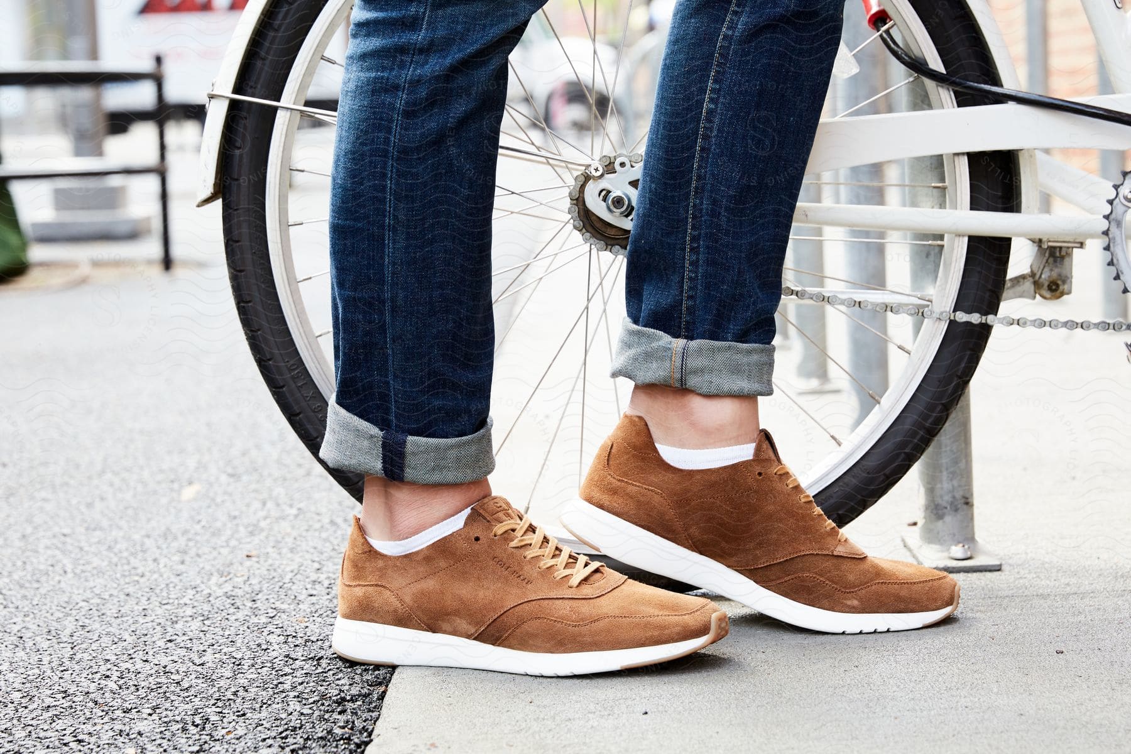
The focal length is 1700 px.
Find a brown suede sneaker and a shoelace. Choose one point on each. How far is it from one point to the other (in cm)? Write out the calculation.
Brown suede sneaker: pixel (748, 538), depth ≈ 131.0 cm
Shoelace: pixel (548, 551), depth ≈ 127.4 cm
Offset in the image plane ≈ 15.4 cm
Depth offset = 131.0 − 127.4 = 3.6 cm
Total distance = √(offset in the image plane² + depth offset²) = √(15.4² + 3.6²) = 15.8 cm
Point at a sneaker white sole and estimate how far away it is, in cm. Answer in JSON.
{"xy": [724, 578], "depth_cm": 132.4}
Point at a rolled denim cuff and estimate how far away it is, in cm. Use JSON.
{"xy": [404, 452], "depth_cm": 122.6}
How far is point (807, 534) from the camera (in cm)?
130.7
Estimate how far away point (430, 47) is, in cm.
116.2
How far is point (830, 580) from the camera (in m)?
1.308
